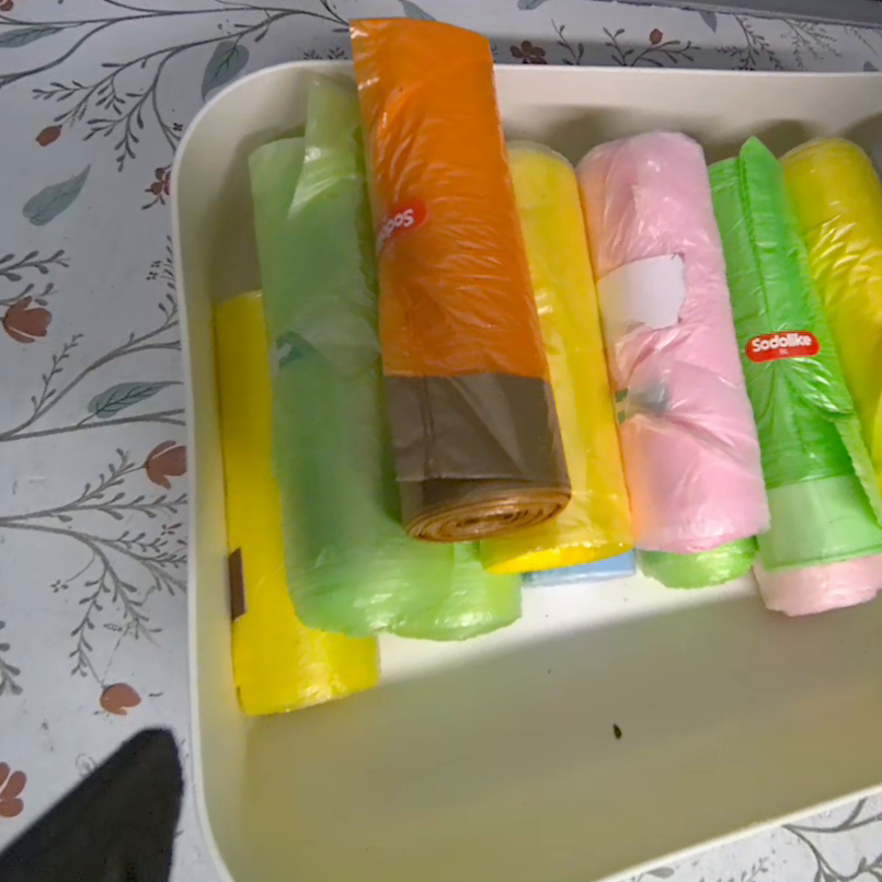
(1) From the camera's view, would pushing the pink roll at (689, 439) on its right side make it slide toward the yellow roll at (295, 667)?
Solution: yes
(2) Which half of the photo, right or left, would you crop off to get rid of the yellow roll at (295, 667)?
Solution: left
